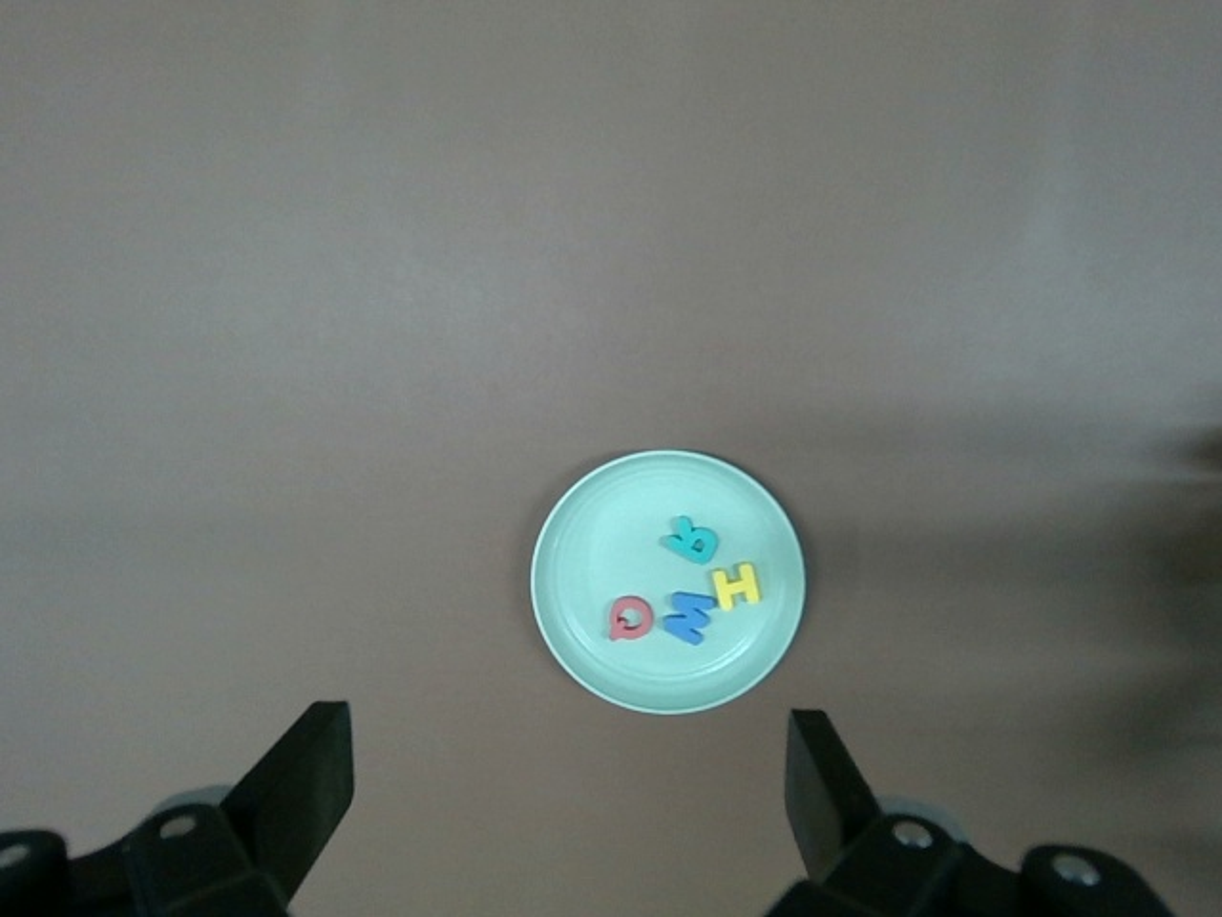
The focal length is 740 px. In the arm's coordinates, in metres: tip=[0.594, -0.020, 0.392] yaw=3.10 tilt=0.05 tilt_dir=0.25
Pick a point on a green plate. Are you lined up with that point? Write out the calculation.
Green plate: at (617, 539)
Going straight down, the gripper lands at: (627, 496)
Offset right in the image ≈ -0.009 m
Offset up in the image ≈ -0.033 m
Image right, in the arm's axes = (cos(yaw), sin(yaw)) = (cos(3.10), sin(3.10)) = (-0.999, 0.042)
Image up, in the arm's axes = (-sin(yaw), cos(yaw)) = (-0.042, -0.999)
Move = offset right × image right + offset up × image up = -0.009 × (-0.999, 0.042) + (-0.033) × (-0.042, -0.999) = (0.010, 0.033) m
New position = tip + move = (0.594, -0.020) + (0.010, 0.033) = (0.604, 0.013) m
Distance to move = √(0.010² + 0.033²) = 0.034 m
Lined up (within 0.02 m)? 0.034 ≥ 0.02, so no
